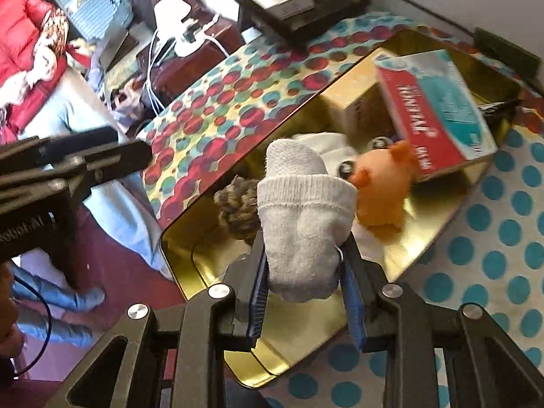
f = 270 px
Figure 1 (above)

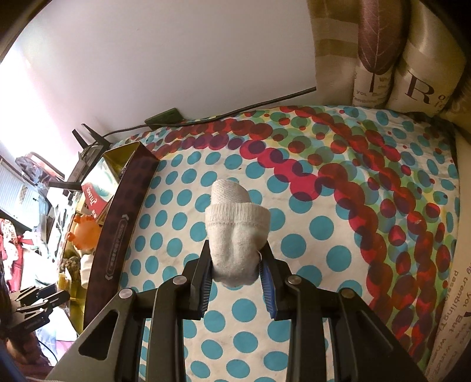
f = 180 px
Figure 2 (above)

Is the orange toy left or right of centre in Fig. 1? Right.
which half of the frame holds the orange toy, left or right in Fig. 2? Left.
